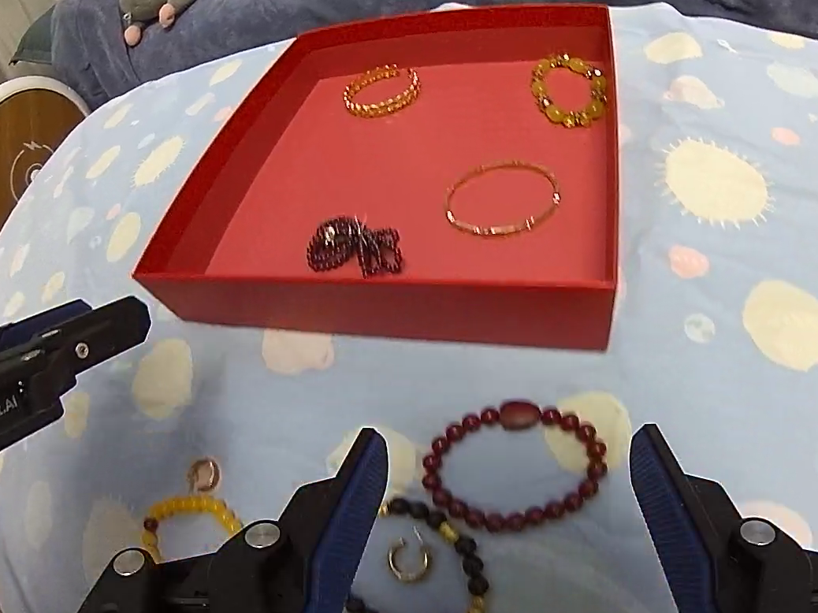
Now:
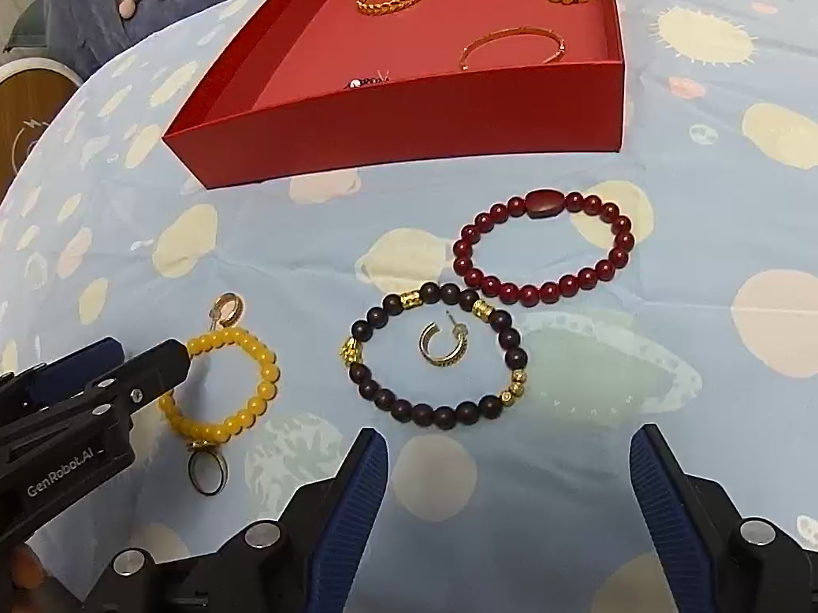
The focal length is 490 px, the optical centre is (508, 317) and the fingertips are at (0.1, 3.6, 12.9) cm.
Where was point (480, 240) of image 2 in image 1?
[451, 450]
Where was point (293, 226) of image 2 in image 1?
[266, 397]
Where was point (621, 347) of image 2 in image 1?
[580, 582]
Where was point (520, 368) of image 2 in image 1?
[481, 595]
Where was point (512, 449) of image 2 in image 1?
out of view
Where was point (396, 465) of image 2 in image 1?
out of view
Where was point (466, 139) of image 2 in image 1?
[446, 329]
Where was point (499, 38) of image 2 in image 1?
[491, 172]
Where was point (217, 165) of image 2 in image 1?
[191, 305]
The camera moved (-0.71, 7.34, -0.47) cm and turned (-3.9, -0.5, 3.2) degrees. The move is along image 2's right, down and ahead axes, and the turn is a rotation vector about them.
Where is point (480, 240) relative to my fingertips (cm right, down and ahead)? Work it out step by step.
In image 1: (451, 450)
Lens distortion: small
Without the rotation = (451, 450) rotated by (3.9, 0.5, -3.2) degrees = (463, 417)
Shift in y = 417 - 240 = 177 px
Pixels from centre = 417 - 317 = 100 px
Depth = (focal length * move down - pixels from centre * move ahead) / shift = (490 * 7.34 - 100 * (-0.47)) / 177 = (3596.6 - (-47)) / 177 = 3643.6 / 177 = 20.6 cm
Right of the camera = (x - centre x) * depth / focal length = (480 - 508) * 20.6 / 490 = -1.2 cm
Down from the camera = (y - centre y) * depth / focal length = (240 - 317) * 20.6 / 490 = -3.2 cm
From the fingertips = (right, down, depth) - fingertips = (-1.2, -3.2, 20.6) - (0.1, 3.6, 12.9) = (-1.3, -6.8, 7.7) cm
If I closed now, would that point be between the fingertips? no
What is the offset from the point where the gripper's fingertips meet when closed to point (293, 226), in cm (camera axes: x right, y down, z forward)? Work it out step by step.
In image 1: (266, 397)
Lens distortion: too large to triangulate
Estimated depth: about 22.0 cm
Right of the camera: about -10.5 cm
Down from the camera: about -4.5 cm
From the fingertips = (right, down, depth) - fingertips = (-10.5, -4.5, 22.0) - (0.1, 3.6, 12.9) = (-10.6, -8.1, 9.1) cm
If I closed now, would that point be between the fingertips? no
